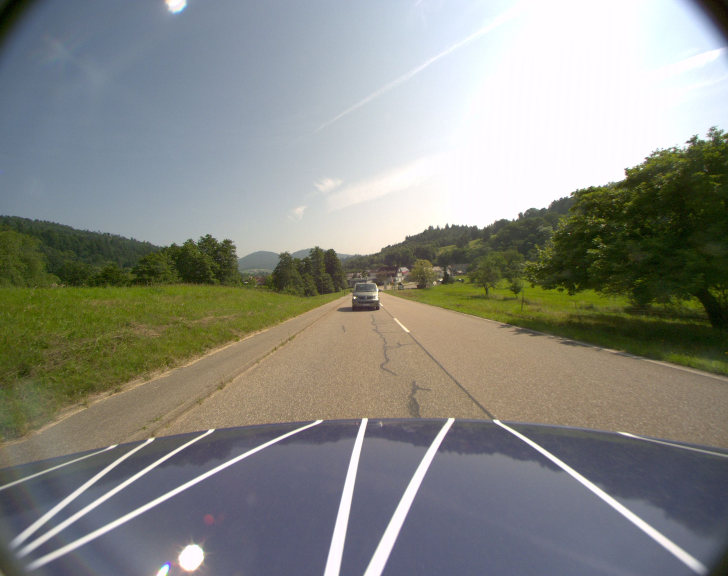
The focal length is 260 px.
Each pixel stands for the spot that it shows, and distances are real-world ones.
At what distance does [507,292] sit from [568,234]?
61.9 meters

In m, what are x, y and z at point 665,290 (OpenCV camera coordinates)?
(7.44, -0.02, 6.34)

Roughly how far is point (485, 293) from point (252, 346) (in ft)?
212

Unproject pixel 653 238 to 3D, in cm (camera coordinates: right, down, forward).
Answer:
(895, -164, 794)

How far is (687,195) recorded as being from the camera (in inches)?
282

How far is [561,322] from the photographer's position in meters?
10.5

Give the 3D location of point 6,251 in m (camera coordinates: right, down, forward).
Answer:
(-66.29, -7.30, 47.19)

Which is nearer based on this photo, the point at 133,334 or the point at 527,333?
the point at 133,334

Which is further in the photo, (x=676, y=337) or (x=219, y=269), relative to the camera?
(x=219, y=269)

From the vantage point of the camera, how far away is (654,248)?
6.56m

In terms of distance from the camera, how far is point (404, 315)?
46.6 ft

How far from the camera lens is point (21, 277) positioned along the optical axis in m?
49.1

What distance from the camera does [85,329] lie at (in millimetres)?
5408

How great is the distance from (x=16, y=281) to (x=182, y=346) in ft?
245

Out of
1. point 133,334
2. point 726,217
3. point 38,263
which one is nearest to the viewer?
point 133,334

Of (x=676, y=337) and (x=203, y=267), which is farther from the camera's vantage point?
(x=203, y=267)

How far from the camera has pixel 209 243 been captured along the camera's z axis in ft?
221

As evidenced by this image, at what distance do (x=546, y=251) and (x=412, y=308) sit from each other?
9296 millimetres

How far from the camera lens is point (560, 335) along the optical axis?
301 inches

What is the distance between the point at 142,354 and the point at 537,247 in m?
14.0

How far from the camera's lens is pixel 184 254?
59.5 meters

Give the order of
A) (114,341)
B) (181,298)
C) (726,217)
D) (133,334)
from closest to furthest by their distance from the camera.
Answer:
(114,341) → (133,334) → (726,217) → (181,298)

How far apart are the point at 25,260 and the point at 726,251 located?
296 feet
